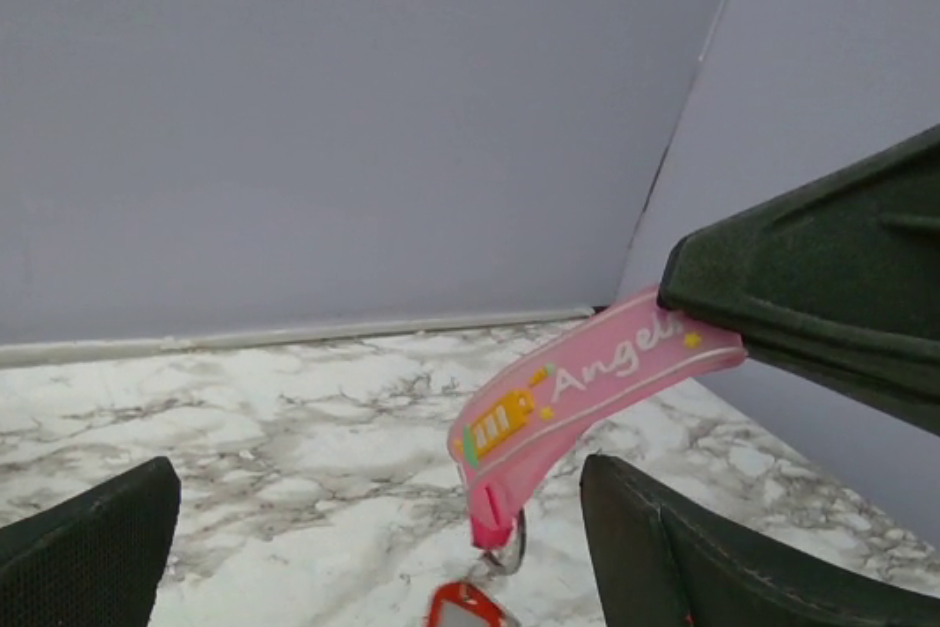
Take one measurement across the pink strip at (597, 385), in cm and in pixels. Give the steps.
True span ≈ 5.2 cm
Endpoints: (467, 485), (687, 317)
Span in the image = √((687 − 467)² + (485 − 317)²) = 277 px
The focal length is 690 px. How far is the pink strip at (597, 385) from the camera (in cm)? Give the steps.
Distance = focal length × true span ÷ span in the image = 690 × 5.2 ÷ 277 = 13.0 cm
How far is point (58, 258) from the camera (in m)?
0.55
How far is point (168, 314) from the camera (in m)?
0.62
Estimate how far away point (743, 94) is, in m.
0.73
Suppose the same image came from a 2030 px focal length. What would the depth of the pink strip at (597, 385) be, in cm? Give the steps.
Distance = focal length × true span ÷ span in the image = 2030 × 5.2 ÷ 277 = 38.1 cm
